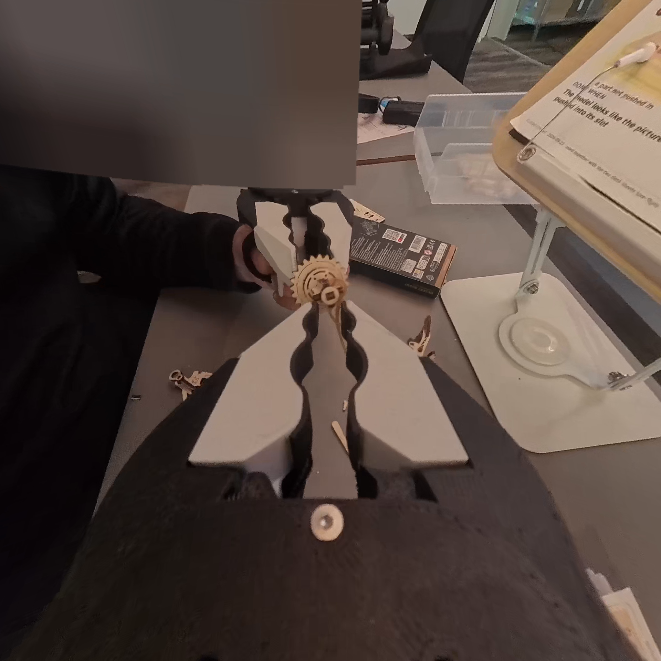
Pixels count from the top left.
Input: which is nearer, the toothed gear located at x=314, y=277 or the white document stand located at x=536, y=357
Output: toothed gear
Input: Find the distance between the spot at x=356, y=453 and the camera. Use centimeters. Leave out the unit.
Output: 7.7
Input: How far is the spot at x=553, y=13 from where the picture was taken (centimeters)? Leave out the unit.
Output: 334.8
Input: which one closer to camera, the black box located at x=401, y=257 or the spot at x=390, y=218?
Output: black box located at x=401, y=257
Input: For this image, determine the depth of the spot at x=57, y=351. Use centimeters. Leave out the unit.
Output: 23.8
